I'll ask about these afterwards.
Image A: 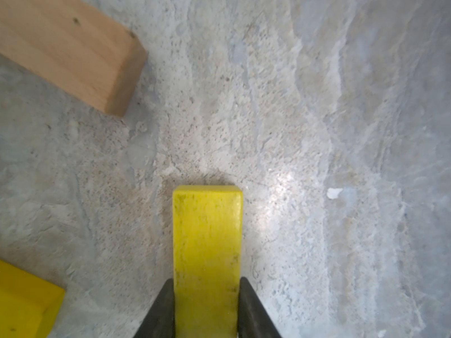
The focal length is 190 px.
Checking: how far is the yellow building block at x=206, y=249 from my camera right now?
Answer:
About 3.0 inches.
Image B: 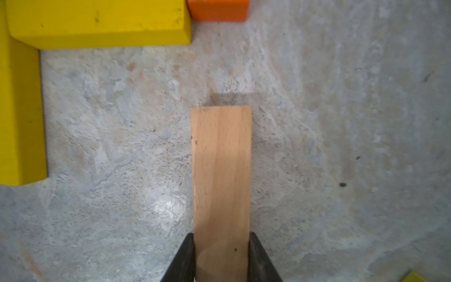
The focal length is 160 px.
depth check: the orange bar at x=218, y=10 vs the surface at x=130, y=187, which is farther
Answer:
The surface at x=130, y=187.
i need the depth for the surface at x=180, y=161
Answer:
About 3.9 inches.
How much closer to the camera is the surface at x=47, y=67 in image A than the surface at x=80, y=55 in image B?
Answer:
1.3 inches.
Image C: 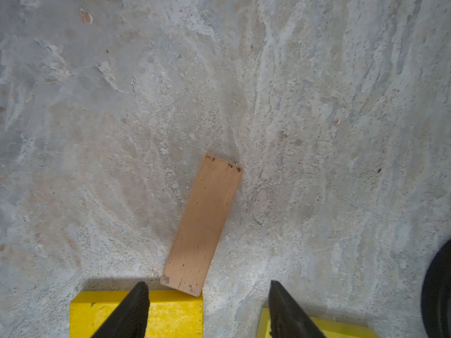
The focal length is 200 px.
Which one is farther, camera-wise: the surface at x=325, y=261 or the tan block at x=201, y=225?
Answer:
The surface at x=325, y=261.
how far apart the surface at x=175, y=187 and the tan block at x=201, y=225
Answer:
About 1.3 inches.
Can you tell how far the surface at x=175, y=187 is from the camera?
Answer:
About 5.8 inches.
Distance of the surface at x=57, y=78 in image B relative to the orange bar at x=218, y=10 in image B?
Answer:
About 4.1 inches.
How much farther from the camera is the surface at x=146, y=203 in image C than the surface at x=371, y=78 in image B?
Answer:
2.3 inches.
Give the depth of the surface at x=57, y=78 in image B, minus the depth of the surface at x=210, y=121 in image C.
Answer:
-2.1 inches.
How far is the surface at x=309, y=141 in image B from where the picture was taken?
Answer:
About 3.6 inches.
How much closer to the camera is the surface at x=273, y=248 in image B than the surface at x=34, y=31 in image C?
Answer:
1.3 inches.
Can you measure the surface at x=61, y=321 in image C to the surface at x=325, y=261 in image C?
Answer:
About 8.2 inches.
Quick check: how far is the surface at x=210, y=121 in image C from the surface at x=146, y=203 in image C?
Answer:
About 3.0 inches.
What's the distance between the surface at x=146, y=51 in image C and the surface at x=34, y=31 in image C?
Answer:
About 3.2 inches.
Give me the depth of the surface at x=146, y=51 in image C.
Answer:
About 5.8 inches.
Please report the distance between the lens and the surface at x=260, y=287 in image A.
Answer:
About 3.8 inches.
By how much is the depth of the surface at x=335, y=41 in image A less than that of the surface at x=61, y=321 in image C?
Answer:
1.8 inches.
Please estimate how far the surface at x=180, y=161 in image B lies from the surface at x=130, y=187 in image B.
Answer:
About 1.5 inches.
